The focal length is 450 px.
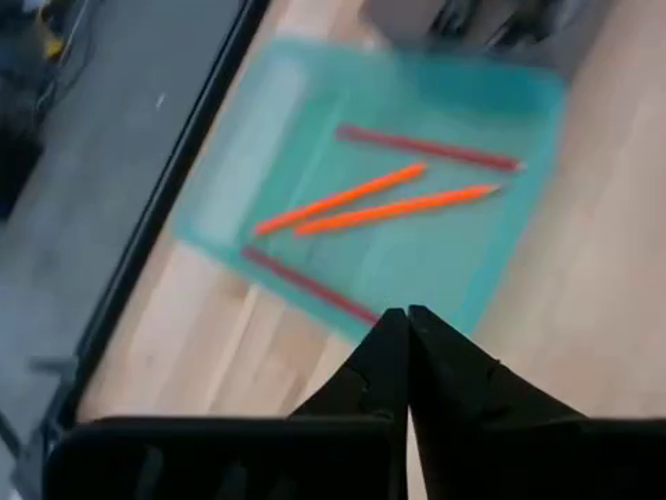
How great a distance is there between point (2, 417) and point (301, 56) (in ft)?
8.390

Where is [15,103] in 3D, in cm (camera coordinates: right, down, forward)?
(-208.0, -96.2, 302.8)

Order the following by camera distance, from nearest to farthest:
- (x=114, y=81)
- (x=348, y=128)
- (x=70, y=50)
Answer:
(x=348, y=128), (x=114, y=81), (x=70, y=50)

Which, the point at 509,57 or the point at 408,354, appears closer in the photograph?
the point at 408,354

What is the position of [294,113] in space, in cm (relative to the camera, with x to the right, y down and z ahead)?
(-3.6, -13.1, 43.3)

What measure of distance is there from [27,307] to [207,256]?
7.994 feet

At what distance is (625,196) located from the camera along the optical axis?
0.896ft

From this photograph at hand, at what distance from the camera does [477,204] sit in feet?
1.046

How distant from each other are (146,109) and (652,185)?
246.7 centimetres

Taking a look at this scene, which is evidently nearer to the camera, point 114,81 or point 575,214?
point 575,214

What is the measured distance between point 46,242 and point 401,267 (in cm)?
265.0

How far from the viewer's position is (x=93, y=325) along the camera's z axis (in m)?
0.479

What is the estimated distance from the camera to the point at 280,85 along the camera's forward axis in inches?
17.84

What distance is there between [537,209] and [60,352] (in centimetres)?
234.6

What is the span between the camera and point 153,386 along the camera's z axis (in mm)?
433

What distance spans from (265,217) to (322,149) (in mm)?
81

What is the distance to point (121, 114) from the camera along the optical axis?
243.7cm

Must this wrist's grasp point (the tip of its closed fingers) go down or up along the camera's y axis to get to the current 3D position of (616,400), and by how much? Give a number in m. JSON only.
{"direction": "down", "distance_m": 0.067}

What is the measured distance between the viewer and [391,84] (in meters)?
0.384

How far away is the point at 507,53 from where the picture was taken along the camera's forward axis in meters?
0.337

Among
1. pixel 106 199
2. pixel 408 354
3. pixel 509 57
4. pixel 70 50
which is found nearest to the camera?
pixel 408 354

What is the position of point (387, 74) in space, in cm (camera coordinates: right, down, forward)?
(4.8, -15.2, 38.8)

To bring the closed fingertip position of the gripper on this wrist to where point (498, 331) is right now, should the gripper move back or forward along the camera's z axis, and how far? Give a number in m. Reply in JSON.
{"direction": "forward", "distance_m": 0.181}

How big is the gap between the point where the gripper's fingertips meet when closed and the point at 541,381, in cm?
20.6

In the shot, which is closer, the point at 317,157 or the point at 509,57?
the point at 509,57

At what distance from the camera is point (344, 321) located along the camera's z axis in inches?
13.71

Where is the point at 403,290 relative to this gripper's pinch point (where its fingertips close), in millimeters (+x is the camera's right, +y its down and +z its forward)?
(37, 10, 222)
